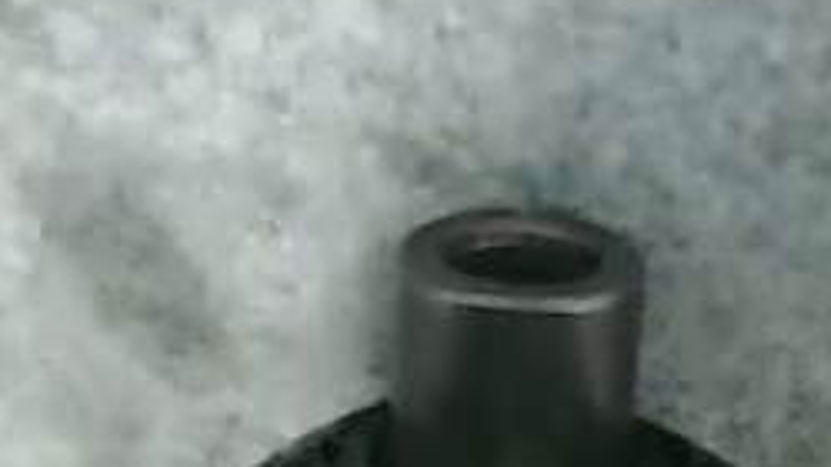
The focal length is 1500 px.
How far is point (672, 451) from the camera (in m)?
0.117
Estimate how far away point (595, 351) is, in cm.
10.5
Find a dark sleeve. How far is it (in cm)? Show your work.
Position in the image: (515, 425)
Opposite edges: (395, 460), (632, 460)
Size in the image = 632 − 395 = 237 px
Real size ≈ 1.7 cm
Distance = focal length × real size ÷ size in the image = 1500 × 1.7 ÷ 237 = 10.8 cm
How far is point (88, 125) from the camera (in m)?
0.114
